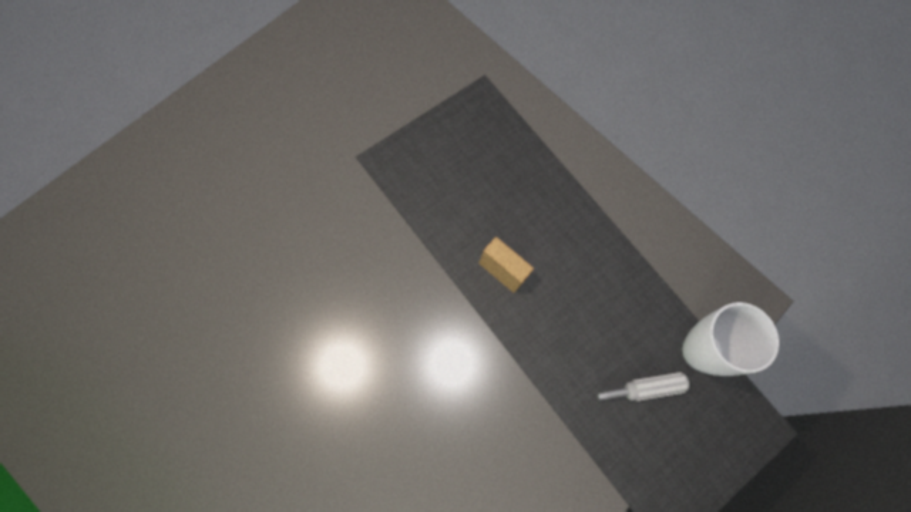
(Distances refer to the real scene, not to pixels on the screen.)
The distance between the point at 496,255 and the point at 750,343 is 0.33 m.
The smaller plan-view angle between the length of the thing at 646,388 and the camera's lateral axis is 10 degrees.
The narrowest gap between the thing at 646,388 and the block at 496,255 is 0.16 m.
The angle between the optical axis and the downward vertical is 18 degrees.
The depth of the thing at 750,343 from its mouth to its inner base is 0.10 m.
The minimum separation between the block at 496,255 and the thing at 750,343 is 0.21 m.
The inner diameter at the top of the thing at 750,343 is 0.07 m.
